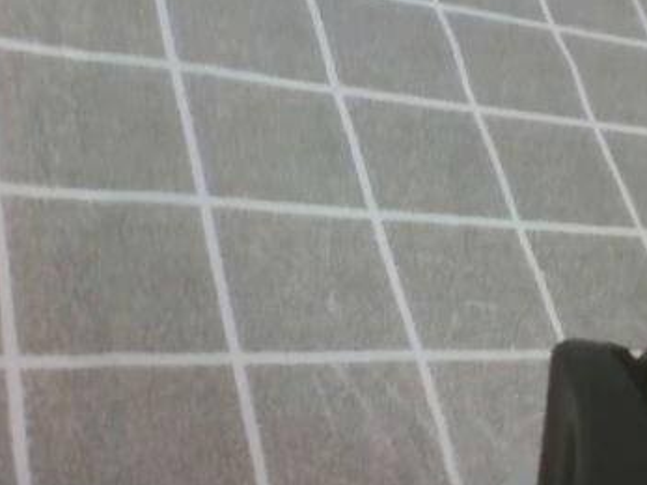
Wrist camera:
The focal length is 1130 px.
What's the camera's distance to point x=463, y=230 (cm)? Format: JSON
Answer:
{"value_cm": 29.2}
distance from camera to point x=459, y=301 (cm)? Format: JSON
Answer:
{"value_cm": 27.8}
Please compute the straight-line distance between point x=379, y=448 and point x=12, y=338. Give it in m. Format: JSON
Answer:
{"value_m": 0.081}
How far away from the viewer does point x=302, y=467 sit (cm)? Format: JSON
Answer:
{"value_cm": 23.1}
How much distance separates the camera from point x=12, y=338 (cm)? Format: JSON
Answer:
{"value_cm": 21.4}
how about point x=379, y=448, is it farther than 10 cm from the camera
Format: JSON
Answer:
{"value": true}
